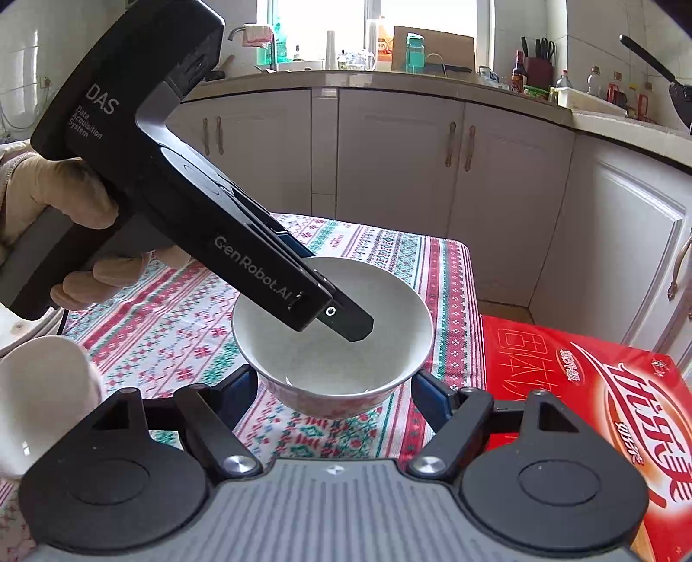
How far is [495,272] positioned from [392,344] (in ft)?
3.356

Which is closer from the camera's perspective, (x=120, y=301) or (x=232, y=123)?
(x=120, y=301)

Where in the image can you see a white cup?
[39, 402]

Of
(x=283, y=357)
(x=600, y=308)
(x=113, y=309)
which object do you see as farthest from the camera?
(x=600, y=308)

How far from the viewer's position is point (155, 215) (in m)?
0.087

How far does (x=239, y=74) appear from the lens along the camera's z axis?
4.144 feet

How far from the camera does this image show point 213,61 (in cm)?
12.6

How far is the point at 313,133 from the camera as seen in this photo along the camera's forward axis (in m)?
0.936

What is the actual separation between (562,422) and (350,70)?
3.237 ft

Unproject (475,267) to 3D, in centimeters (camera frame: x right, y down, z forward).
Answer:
(48.9, -10.5, 105.7)

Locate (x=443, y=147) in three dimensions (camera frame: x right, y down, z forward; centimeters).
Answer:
(32.5, -45.6, 86.5)

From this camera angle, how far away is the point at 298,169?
1.019m

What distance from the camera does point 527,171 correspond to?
2.697 feet

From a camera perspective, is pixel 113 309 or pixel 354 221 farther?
pixel 354 221

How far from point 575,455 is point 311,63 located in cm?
161.3

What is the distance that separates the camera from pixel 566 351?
0.924ft

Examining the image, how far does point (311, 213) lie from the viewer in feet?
3.611

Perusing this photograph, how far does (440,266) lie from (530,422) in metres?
0.353
